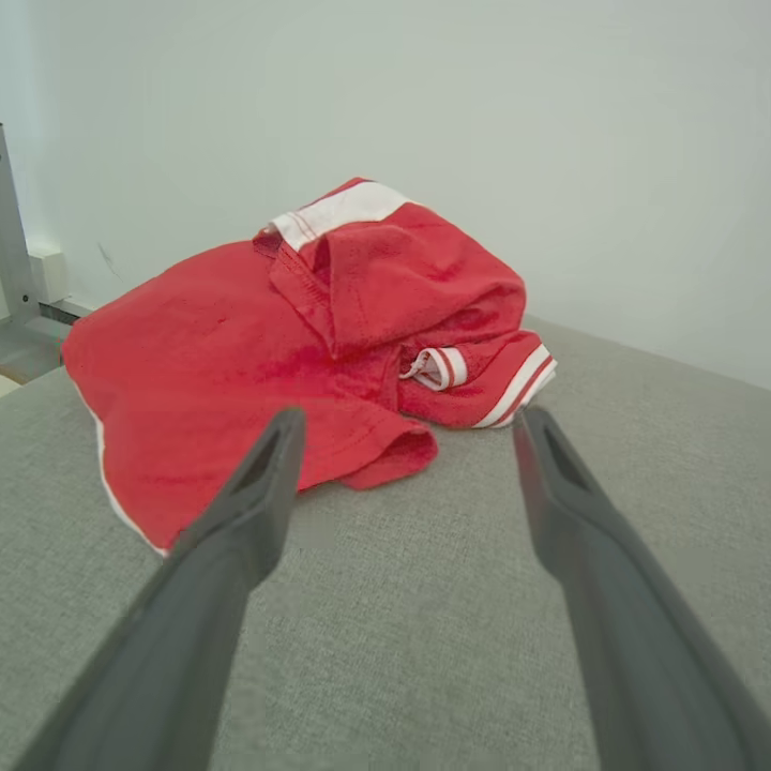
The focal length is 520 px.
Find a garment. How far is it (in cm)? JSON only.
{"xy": [343, 317], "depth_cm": 27.2}
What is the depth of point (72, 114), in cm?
77.8
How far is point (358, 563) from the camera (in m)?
0.232
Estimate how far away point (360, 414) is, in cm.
26.3
